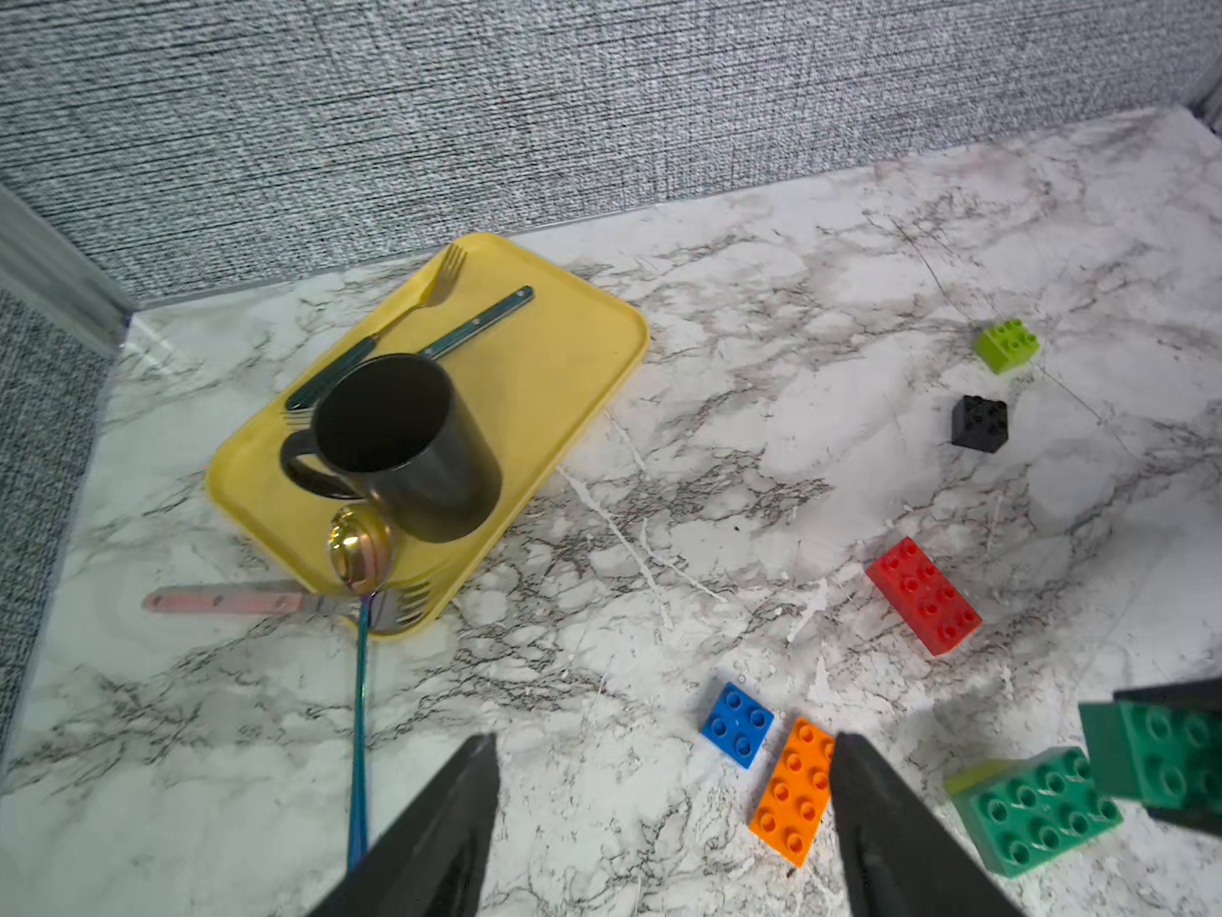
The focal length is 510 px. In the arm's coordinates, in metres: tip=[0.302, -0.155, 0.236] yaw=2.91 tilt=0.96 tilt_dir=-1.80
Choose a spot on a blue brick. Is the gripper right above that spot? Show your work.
Blue brick: pixel (738, 724)
Going straight down, the gripper lands at: (655, 760)
Offset right in the picture ≈ 0.047 m
Offset up in the picture ≈ 0.016 m
Picture right, in the arm's axes = (cos(yaw), sin(yaw)) = (cos(2.91), sin(2.91)) = (-0.973, 0.230)
Picture up, in the arm's axes = (-sin(yaw), cos(yaw)) = (-0.230, -0.973)
Move = offset right · picture right + offset up · picture up = 0.047 · (-0.973, 0.230) + 0.016 · (-0.230, -0.973) = (-0.049, -0.005) m
Target = tip + move = (0.302, -0.155) + (-0.049, -0.005) = (0.253, -0.160) m
Length of the move = √((-0.049)² + (-0.005)²) = 0.049 m
Lined up (within 0.02 m)? 0.049 ≥ 0.02, so no
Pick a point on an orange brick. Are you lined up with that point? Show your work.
Orange brick: pixel (799, 791)
Going straight down, the gripper lands at: (655, 760)
Offset right in the picture ≈ 0.079 m
Offset up in the picture ≈ -0.014 m
Picture right, in the arm's axes = (cos(yaw), sin(yaw)) = (cos(2.91), sin(2.91)) = (-0.973, 0.230)
Picture up, in the arm's axes = (-sin(yaw), cos(yaw)) = (-0.230, -0.973)
Move = offset right · picture right + offset up · picture up = 0.079 · (-0.973, 0.230) + (-0.014) · (-0.230, -0.973) = (-0.074, 0.032) m
Target = tip + move = (0.302, -0.155) + (-0.074, 0.032) = (0.228, -0.123) m
Length of the move = √((-0.074)² + 0.032²) = 0.081 m
Lined up (within 0.02 m)? 0.081 ≥ 0.02, so no
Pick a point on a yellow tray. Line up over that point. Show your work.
Yellow tray: pixel (539, 371)
Going straight down, the gripper lands at: (655, 760)
Offset right in the picture ≈ -0.093 m
Offset up in the picture ≈ 0.259 m
Picture right, in the arm's axes = (cos(yaw), sin(yaw)) = (cos(2.91), sin(2.91)) = (-0.973, 0.230)
Picture up, in the arm's axes = (-sin(yaw), cos(yaw)) = (-0.230, -0.973)
Move = offset right · picture right + offset up · picture up = -0.093 · (-0.973, 0.230) + 0.259 · (-0.230, -0.973) = (0.031, -0.273) m
Target = tip + move = (0.302, -0.155) + (0.031, -0.273) = (0.333, -0.428) m
Length of the move = √(0.031² + (-0.273)²) = 0.275 m
Already lined up (within 0.02 m)? 0.275 ≥ 0.02, so no
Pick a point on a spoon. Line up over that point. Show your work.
Spoon: pixel (360, 539)
Going straight down, the gripper lands at: (655, 760)
Offset right in the picture ≈ -0.184 m
Offset up in the picture ≈ 0.113 m
Picture right, in the arm's axes = (cos(yaw), sin(yaw)) = (cos(2.91), sin(2.91)) = (-0.973, 0.230)
Picture up, in the arm's axes = (-sin(yaw), cos(yaw)) = (-0.230, -0.973)
Move = offset right · picture right + offset up · picture up = -0.184 · (-0.973, 0.230) + 0.113 · (-0.230, -0.973) = (0.153, -0.152) m
Target = tip + move = (0.302, -0.155) + (0.153, -0.152) = (0.455, -0.307) m
Length of the move = √(0.153² + (-0.152)²) = 0.216 m
Already lined up (within 0.02 m)? 0.216 ≥ 0.02, so no
